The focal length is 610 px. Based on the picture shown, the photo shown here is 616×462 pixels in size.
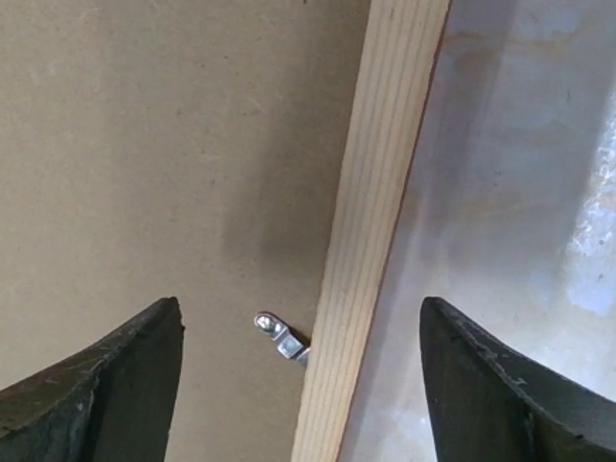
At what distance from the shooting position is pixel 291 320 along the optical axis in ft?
0.587

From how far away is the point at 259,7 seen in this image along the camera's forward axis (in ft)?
0.446

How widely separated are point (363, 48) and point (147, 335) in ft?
0.230

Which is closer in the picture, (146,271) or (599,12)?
(599,12)

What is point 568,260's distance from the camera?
14.9 cm

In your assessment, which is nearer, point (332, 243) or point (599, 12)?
point (599, 12)

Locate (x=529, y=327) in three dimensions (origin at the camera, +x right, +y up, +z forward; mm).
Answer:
(59, -26, 163)

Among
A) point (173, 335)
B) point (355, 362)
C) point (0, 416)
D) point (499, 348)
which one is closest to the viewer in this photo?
point (0, 416)

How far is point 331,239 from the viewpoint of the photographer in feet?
0.498

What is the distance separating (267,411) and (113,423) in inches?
4.47

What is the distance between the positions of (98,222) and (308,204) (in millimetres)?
66

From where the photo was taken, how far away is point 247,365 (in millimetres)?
194

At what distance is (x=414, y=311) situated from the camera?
17.1 centimetres

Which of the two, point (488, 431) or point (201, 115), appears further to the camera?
point (201, 115)

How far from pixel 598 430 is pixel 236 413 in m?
0.154

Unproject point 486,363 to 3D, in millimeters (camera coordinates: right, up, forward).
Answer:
(29, -21, 98)

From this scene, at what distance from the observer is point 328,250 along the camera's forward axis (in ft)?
0.509

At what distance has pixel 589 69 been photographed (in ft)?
0.414

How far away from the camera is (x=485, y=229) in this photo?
15.2 cm

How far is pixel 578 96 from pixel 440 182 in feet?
0.120

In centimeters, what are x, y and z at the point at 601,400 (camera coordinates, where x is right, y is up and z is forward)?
(4.2, -2.4, 8.6)

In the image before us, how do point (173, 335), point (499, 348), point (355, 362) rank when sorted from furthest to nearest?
point (355, 362)
point (173, 335)
point (499, 348)
